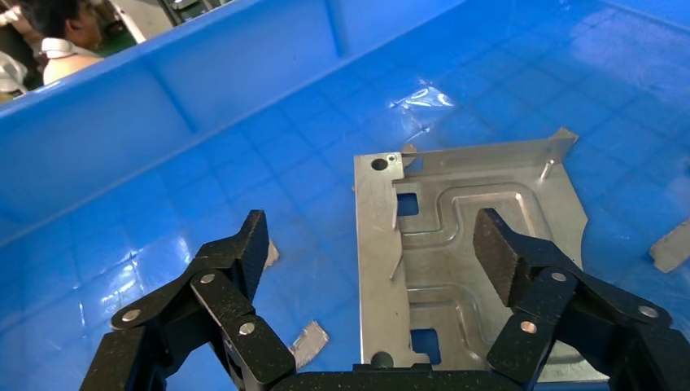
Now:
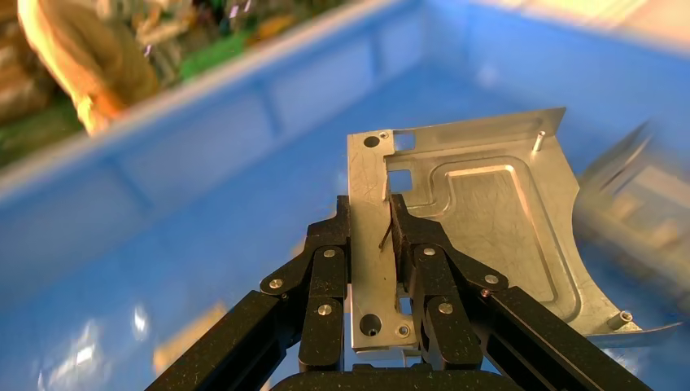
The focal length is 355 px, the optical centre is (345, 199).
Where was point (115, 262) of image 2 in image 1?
[156, 187]
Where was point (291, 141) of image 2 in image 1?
[354, 64]
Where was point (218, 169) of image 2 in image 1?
[270, 91]
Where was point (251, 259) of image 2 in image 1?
[307, 192]
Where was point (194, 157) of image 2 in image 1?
[245, 73]
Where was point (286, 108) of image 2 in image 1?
[352, 21]
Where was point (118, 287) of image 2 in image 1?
[159, 213]
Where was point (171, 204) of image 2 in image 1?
[217, 128]
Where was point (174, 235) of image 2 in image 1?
[220, 161]
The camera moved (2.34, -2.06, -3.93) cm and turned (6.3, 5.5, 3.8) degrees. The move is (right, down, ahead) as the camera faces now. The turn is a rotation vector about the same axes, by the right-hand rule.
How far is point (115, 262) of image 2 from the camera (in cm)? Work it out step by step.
Match in image 1: (156, 187)
Lens distortion: small
Without the rotation = (156, 187) rotated by (-6.3, -5.5, -3.8) degrees = (110, 241)
Parallax in y = 241 - 262 = -21 px
Pixels from centre = 241 - 199 = 42 px
Depth = (focal length * move down - pixels from centre * move ahead) / parallax = (355 * (-2.06) - 42 * (-3.93)) / (-21) = (-731.3 - (-165.06)) / (-21) = -566.24 / (-21) = 27.0 cm
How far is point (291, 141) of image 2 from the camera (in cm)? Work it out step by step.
Match in image 1: (354, 64)
Lens distortion: small
Without the rotation = (354, 64) rotated by (-6.3, -5.5, -3.8) degrees = (313, 108)
Parallax in y = 108 - 141 = -33 px
Pixels from centre = 108 - 199 = -91 px
Depth = (focal length * move down - pixels from centre * move ahead) / parallax = (355 * (-2.06) - (-91) * (-3.93)) / (-33) = (-731.3 - 357.63) / (-33) = -1088.93 / (-33) = 33.0 cm
